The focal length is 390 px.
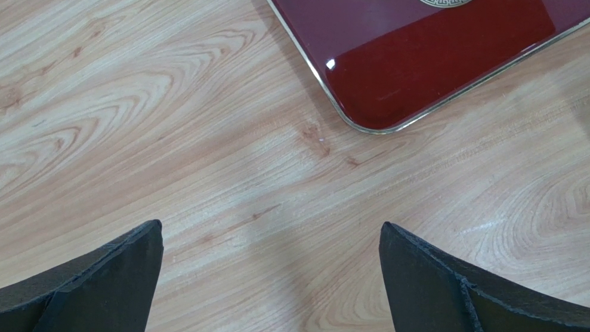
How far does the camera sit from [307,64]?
0.287 m

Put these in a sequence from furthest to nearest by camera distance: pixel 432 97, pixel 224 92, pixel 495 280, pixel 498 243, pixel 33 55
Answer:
pixel 33 55 > pixel 224 92 > pixel 432 97 > pixel 498 243 > pixel 495 280

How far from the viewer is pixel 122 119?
29.5 centimetres

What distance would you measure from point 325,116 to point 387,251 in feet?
0.501

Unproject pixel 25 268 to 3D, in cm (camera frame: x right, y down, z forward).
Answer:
(-20.6, 7.8, 27.8)

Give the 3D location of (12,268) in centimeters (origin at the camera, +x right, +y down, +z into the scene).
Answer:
(-21.8, 7.9, 28.0)

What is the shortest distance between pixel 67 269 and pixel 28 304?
0.024m

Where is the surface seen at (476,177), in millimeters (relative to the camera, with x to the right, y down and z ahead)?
(117, 7, 258)

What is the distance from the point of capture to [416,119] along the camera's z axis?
25.4 centimetres

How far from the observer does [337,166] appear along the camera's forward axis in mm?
269

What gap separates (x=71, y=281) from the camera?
8.2 cm

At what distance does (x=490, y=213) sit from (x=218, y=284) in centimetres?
18.4

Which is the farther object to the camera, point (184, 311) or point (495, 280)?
point (184, 311)

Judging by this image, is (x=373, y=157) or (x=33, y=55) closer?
(x=373, y=157)

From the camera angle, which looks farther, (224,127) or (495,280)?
(224,127)

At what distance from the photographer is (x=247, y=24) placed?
11.79 inches

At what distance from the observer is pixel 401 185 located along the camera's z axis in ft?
0.858

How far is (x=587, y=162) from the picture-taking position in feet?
0.827

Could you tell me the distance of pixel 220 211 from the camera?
271mm

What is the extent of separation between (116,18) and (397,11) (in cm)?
22.3

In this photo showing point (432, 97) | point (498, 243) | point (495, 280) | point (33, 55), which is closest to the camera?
point (495, 280)

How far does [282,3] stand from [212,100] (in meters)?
0.089

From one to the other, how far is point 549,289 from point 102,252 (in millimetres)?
253
